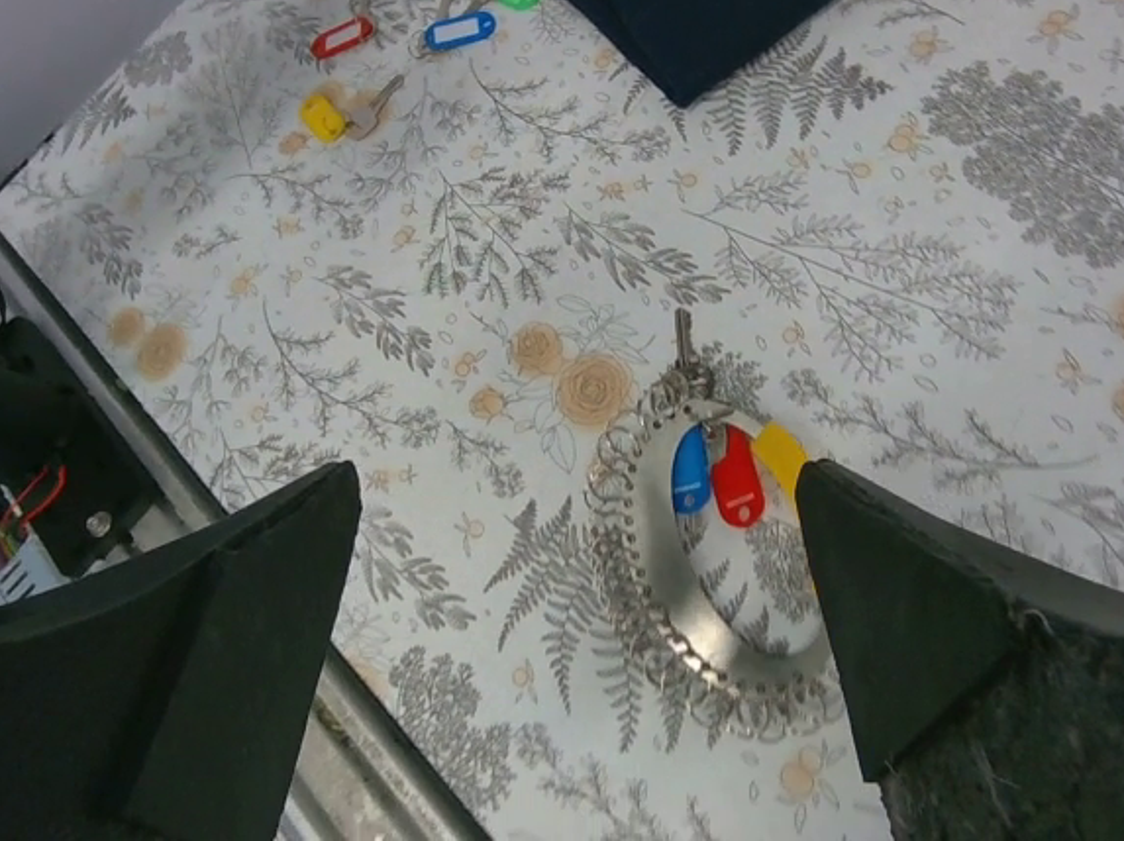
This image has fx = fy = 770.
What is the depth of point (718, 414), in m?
0.36
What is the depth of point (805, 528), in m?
0.15
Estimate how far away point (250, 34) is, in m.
0.57
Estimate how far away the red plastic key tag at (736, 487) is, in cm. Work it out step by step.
True size ≈ 3.8 cm
Opposite edges: (725, 444), (747, 526)
Size in the image = √((747 - 725)² + (526 - 444)²) = 85 px
Depth = focal length × true size / size in the image = 770 × 3.8 / 85 = 34.4 cm
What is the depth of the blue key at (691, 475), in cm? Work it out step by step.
True size ≈ 3.8 cm
Opposite edges: (691, 430), (691, 512)
Size in the image = 512 - 430 = 82 px
Depth = focal length × true size / size in the image = 770 × 3.8 / 82 = 35.7 cm
